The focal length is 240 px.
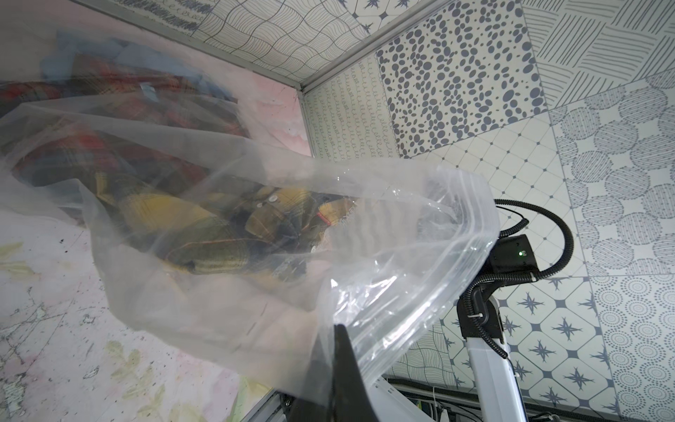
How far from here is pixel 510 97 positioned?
0.553 metres

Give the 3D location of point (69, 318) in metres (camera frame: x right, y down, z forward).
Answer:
(-0.332, 0.134, 0.297)

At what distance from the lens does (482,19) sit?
0.561 metres

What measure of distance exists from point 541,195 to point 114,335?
0.833 meters

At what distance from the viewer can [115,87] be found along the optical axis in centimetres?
37.1

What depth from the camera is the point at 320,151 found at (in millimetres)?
875

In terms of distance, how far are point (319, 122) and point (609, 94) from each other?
28.38 inches

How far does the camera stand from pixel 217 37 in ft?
1.765

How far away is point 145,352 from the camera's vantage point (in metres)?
0.349

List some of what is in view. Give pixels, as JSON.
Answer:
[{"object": "pale button", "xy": [271, 198]}, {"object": "yellow-and-red plaid shirt", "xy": [204, 226]}]

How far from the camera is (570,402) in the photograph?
55.9cm

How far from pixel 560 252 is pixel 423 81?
51.0 cm

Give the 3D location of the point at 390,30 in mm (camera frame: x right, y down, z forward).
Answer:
(163, -466, 672)

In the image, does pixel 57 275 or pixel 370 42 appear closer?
pixel 57 275

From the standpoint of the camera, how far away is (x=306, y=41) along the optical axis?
0.633 meters

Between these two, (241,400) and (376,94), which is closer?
(241,400)

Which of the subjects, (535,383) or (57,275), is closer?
(57,275)

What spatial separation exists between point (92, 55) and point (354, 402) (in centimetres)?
54.5
